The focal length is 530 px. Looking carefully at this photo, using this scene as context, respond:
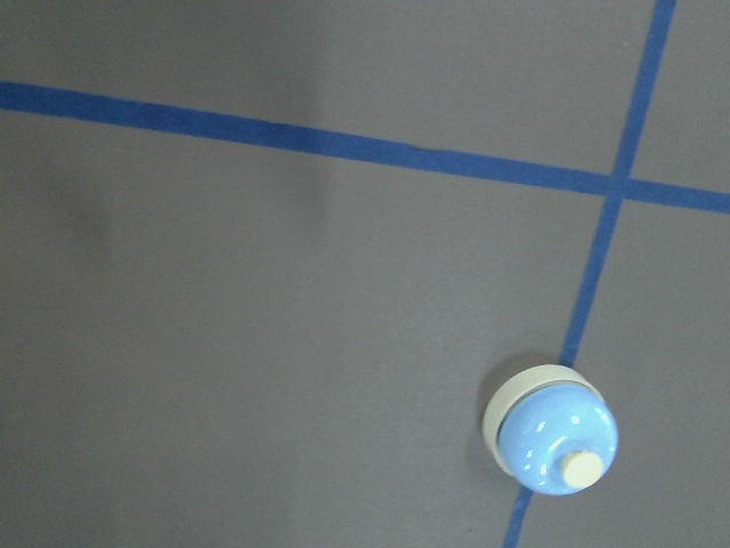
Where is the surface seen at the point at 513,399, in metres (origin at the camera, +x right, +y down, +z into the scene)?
(0.074, 0.061, 0.265)

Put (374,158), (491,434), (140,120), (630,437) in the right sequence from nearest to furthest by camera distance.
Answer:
(140,120)
(374,158)
(491,434)
(630,437)

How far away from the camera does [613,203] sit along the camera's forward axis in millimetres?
254

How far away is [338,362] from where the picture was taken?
25.4 cm

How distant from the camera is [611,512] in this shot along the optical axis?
0.324 meters

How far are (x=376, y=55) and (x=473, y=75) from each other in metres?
0.042

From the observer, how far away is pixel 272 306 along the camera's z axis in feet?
0.780

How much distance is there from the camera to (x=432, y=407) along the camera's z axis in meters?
0.274

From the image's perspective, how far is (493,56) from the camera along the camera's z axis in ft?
0.717

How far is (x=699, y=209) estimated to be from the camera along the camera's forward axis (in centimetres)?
26.4

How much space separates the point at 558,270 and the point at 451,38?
0.120 meters

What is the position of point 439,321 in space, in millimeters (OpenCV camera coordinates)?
(36, 22, 258)

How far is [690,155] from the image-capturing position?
0.829 ft

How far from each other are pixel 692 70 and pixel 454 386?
0.604ft

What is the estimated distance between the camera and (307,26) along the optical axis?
20.2 cm

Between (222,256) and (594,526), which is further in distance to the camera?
(594,526)

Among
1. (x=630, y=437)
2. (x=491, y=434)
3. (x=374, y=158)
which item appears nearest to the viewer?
(x=374, y=158)

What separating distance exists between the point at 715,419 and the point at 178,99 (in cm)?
34.1

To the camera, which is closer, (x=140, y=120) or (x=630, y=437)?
(x=140, y=120)

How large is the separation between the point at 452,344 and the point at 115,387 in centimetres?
15.8

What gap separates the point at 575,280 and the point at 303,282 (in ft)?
0.444

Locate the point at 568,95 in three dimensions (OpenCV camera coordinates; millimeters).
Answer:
(89, -79, 230)

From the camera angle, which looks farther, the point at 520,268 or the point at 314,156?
the point at 520,268
